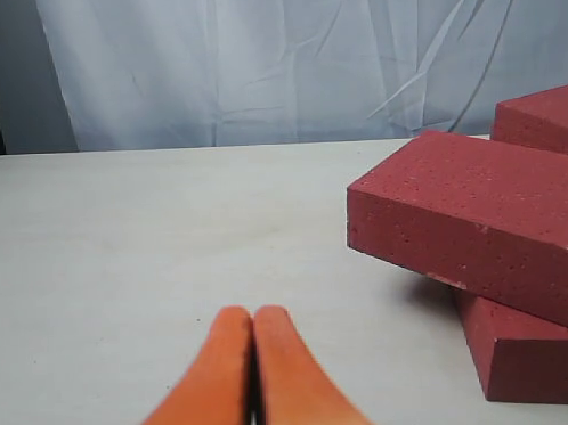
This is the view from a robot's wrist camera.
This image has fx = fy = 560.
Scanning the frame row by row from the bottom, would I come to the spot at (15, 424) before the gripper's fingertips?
yes
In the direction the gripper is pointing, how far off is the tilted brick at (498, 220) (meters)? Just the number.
0.186
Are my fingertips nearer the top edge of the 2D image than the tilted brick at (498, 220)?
no
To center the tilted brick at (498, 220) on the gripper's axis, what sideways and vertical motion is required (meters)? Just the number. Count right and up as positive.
(0.137, -0.047)
